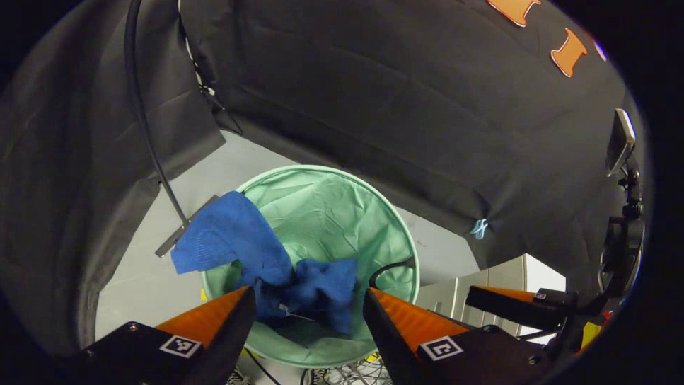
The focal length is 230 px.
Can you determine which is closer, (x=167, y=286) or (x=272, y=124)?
(x=167, y=286)

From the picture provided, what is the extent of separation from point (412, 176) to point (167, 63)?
3.595 feet

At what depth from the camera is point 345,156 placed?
0.967 m

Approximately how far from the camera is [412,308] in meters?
0.120

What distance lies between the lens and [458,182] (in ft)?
3.039

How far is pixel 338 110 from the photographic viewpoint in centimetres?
76.9

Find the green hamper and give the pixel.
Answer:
(389, 235)

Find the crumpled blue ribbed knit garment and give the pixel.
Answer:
(258,256)

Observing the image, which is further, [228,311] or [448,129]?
[448,129]

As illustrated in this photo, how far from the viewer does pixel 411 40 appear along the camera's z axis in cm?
48.5

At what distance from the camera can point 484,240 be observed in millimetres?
1128

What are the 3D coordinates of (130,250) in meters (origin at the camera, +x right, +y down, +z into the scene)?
(-0.749, 0.241, 0.518)

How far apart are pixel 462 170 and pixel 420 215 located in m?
0.430

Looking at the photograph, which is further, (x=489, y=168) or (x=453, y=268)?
(x=453, y=268)

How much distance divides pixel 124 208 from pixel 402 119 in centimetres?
112.1

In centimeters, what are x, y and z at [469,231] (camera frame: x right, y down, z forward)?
(77.1, 25.4, 118.9)

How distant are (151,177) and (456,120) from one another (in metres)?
1.179

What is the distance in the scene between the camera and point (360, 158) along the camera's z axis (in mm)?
957

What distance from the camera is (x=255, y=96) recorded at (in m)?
0.772
